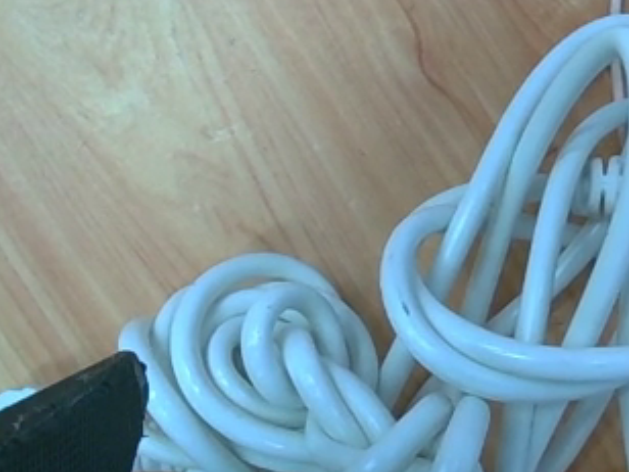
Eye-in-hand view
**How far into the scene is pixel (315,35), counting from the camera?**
25.5 centimeters

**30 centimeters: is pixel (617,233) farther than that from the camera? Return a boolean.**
False

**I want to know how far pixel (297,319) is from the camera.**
21.5 centimeters

